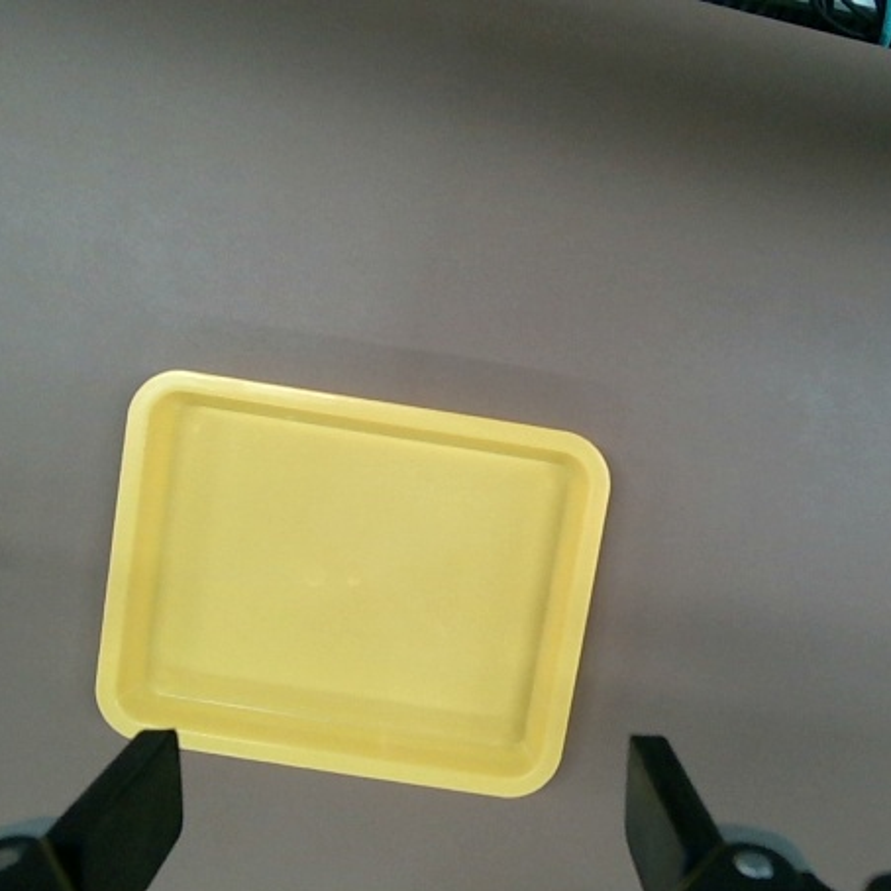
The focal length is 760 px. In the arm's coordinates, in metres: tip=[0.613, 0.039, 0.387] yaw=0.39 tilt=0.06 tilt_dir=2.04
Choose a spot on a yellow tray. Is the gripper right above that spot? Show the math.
Yellow tray: pixel (350, 579)
Going straight down, the gripper lands at: (444, 526)
Offset right in the image ≈ -0.070 m
Offset up in the image ≈ -0.038 m
Image right, in the arm's axes = (cos(yaw), sin(yaw)) = (cos(0.39), sin(0.39)) = (0.925, 0.380)
Image up, in the arm's axes = (-sin(yaw), cos(yaw)) = (-0.380, 0.925)
Move = offset right × image right + offset up × image up = -0.070 × (0.925, 0.380) + (-0.038) × (-0.380, 0.925) = (-0.050, -0.062) m
New position = tip + move = (0.613, 0.039) + (-0.050, -0.062) = (0.563, -0.023) m
Length of the move = √((-0.050)² + (-0.062)²) = 0.080 m
Lined up (within 0.02 m)? 0.080 ≥ 0.02, so no
